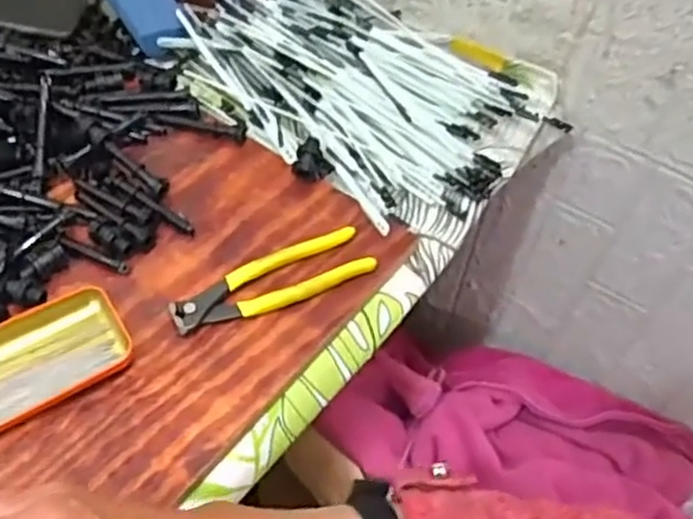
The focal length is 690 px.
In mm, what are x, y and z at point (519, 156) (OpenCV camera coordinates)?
(167, -101, 697)

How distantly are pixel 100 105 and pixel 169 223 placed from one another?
0.169 m

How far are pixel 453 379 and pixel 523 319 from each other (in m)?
0.181

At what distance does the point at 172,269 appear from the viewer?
559 mm

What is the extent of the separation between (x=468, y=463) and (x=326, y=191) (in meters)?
0.366

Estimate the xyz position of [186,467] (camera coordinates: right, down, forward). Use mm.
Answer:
(-108, 141, 460)

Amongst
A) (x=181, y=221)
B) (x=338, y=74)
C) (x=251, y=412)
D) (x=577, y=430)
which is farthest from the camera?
(x=577, y=430)

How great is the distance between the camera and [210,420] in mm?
484

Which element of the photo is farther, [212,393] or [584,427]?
[584,427]

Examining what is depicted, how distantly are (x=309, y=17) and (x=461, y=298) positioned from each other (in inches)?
20.29

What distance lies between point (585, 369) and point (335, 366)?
631 millimetres

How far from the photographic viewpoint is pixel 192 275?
0.555 m

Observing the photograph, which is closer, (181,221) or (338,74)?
(181,221)

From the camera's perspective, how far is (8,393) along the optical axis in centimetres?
48.3

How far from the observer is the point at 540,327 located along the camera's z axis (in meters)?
1.032

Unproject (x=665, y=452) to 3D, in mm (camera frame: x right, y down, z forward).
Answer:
(412, 252, 952)

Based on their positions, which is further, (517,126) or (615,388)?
(615,388)

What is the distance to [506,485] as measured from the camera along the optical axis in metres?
0.773

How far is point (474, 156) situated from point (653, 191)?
0.785 feet

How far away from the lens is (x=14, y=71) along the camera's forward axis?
648mm

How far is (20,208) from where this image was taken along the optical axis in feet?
1.858

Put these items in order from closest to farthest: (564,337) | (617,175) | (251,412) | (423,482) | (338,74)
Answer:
(423,482), (251,412), (338,74), (617,175), (564,337)

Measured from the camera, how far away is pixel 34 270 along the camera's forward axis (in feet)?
1.736
